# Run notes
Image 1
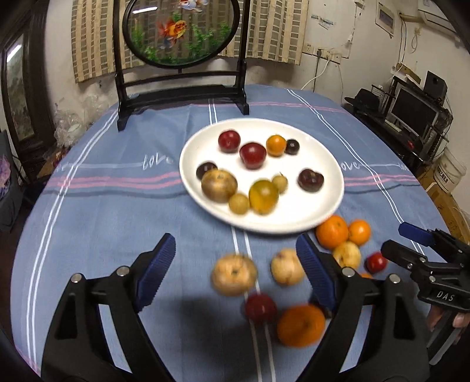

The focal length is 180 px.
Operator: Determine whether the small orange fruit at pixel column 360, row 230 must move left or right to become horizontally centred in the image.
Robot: left
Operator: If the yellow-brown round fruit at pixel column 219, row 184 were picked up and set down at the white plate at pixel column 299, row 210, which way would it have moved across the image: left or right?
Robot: right
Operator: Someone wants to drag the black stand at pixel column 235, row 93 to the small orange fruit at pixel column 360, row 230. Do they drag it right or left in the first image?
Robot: right
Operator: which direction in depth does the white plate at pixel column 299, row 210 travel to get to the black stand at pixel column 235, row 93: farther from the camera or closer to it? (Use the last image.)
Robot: farther
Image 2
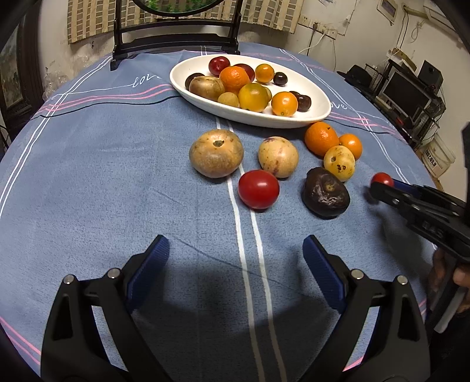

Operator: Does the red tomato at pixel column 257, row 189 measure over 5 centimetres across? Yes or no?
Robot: no
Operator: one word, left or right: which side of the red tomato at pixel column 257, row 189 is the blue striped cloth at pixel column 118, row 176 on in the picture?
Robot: left
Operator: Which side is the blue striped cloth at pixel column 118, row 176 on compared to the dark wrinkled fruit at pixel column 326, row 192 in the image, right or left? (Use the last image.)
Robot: left
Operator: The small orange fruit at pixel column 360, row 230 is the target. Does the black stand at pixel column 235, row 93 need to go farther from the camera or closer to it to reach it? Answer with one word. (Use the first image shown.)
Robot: closer
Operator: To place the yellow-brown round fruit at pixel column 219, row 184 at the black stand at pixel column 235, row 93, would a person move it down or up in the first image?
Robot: up
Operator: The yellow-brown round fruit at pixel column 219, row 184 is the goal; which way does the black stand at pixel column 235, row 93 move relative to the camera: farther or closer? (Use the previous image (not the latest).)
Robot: closer
